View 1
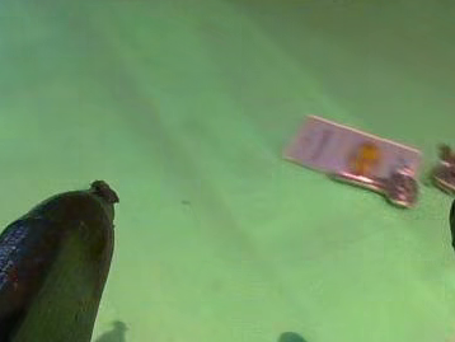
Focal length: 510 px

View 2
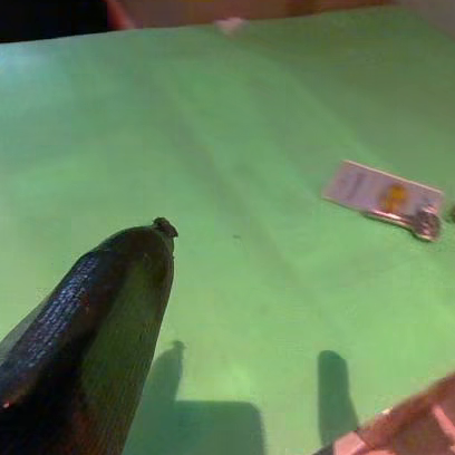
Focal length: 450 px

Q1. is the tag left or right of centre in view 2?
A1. right

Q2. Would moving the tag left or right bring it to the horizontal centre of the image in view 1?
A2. left

